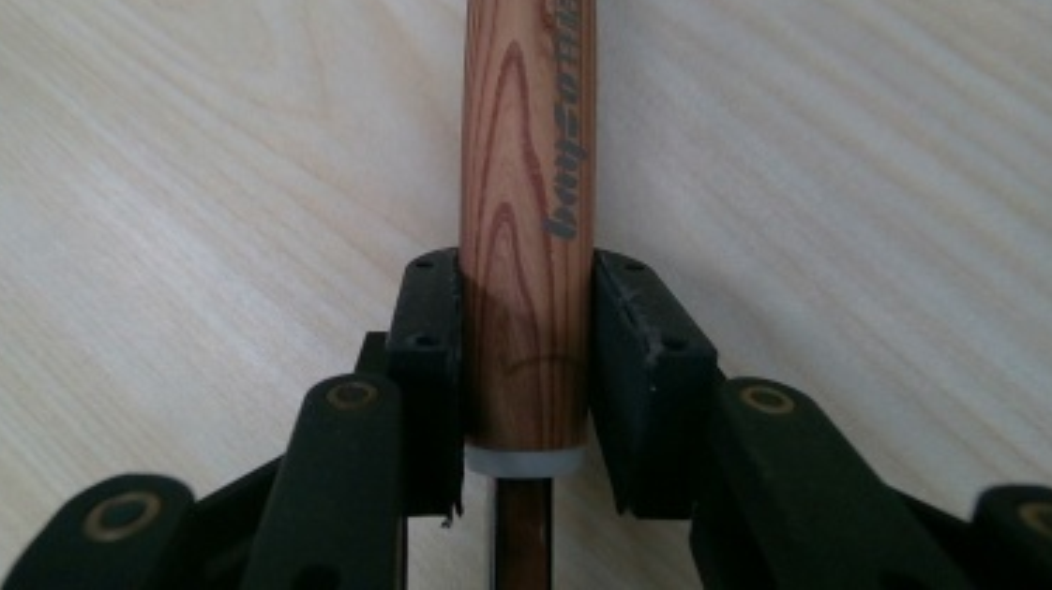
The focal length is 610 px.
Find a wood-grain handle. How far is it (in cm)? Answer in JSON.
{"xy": [533, 4], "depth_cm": 8.6}
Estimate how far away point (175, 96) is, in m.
0.122
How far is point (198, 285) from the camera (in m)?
0.120
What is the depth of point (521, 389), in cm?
8.4
